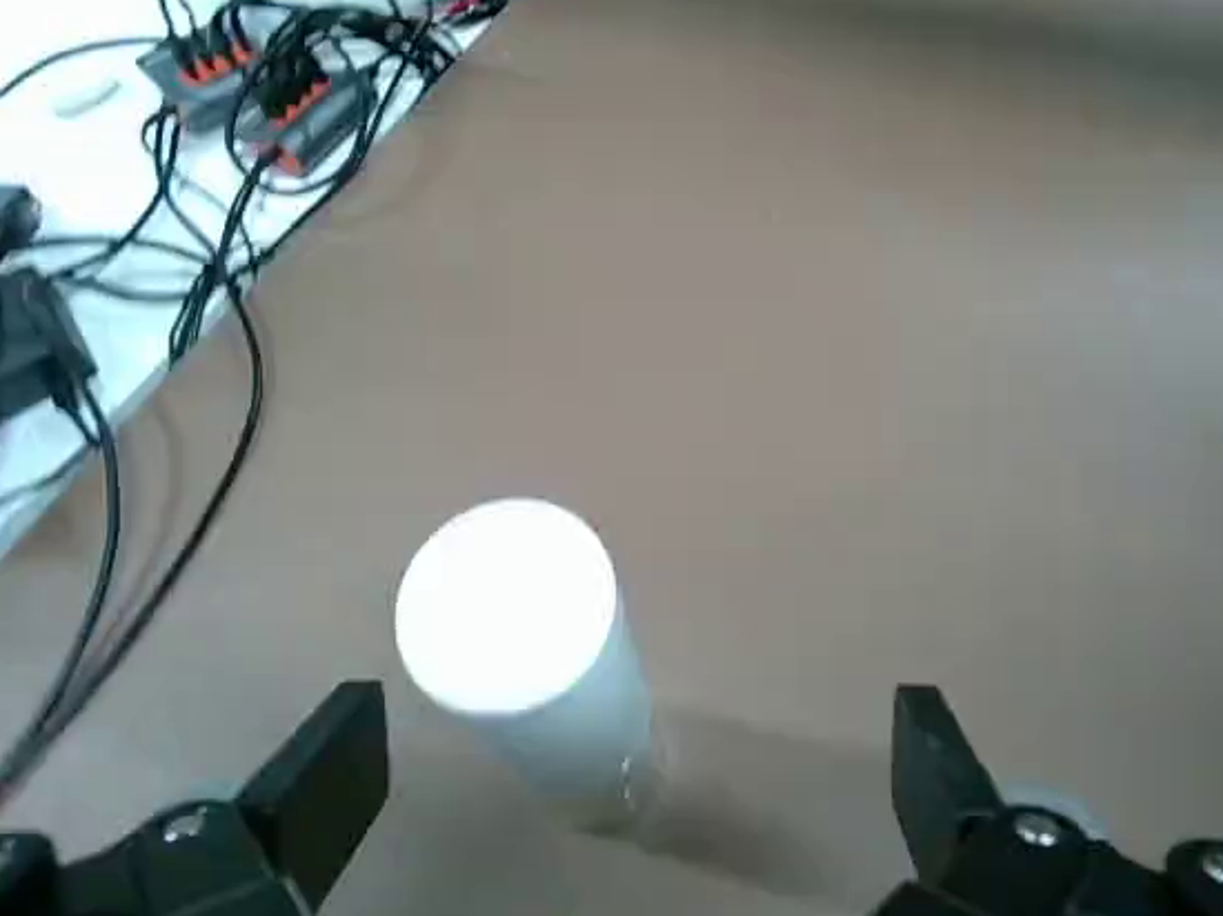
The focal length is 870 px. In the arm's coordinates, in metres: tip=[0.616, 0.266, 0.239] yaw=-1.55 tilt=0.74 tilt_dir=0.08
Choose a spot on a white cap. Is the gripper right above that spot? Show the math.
White cap: at (505, 605)
Going straight down, the gripper lands at: (713, 878)
Gap right in the picture ≈ -0.046 m
Gap up in the picture ≈ 0.043 m
Picture right, in the arm's axes = (cos(yaw), sin(yaw)) = (cos(-1.55), sin(-1.55)) = (0.021, -1.000)
Picture up, in the arm's axes = (-sin(yaw), cos(yaw)) = (1.000, 0.021)
Move = gap right · picture right + gap up · picture up = -0.046 · (0.021, -1.000) + 0.043 · (1.000, 0.021) = (0.042, 0.047) m
New position = tip + move = (0.616, 0.266) + (0.042, 0.047) = (0.658, 0.313) m
Length of the move = √(0.042² + 0.047²) = 0.063 m
Lined up (within 0.02 m)? 0.063 ≥ 0.02, so no
